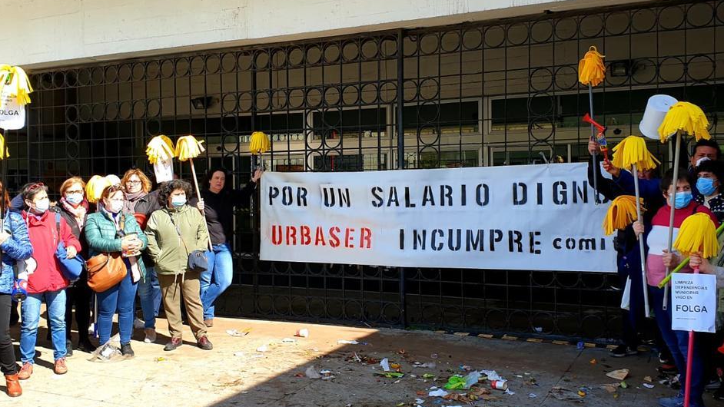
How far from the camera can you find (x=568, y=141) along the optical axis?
9752 mm

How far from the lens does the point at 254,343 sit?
269 inches

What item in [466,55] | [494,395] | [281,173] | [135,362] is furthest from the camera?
[466,55]

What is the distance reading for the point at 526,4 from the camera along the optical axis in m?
6.39

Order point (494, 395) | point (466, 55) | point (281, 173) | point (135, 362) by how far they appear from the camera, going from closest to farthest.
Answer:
1. point (494, 395)
2. point (135, 362)
3. point (281, 173)
4. point (466, 55)

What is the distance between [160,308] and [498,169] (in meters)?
4.73

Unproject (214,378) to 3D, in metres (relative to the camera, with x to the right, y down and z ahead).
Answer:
(-1.26, 1.50, 5.64)

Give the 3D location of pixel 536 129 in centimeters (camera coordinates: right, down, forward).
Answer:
(268, -115, 1027)

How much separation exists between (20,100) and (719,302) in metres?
6.19

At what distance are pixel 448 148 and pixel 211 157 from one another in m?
4.01

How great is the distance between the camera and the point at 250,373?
578 centimetres

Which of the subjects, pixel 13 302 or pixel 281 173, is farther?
pixel 281 173

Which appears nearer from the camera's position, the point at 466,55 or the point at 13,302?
the point at 13,302

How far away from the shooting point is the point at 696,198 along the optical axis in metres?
4.87

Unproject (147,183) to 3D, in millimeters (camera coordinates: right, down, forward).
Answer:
(-2216, -203, 6756)

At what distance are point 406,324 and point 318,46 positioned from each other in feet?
11.0

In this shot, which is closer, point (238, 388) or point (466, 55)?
point (238, 388)

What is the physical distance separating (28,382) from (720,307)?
17.5ft

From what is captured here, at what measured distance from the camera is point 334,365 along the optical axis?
6016mm

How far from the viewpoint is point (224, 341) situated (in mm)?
6951

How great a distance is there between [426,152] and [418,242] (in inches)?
150

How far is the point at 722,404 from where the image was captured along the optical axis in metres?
4.98

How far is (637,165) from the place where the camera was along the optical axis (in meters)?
5.13
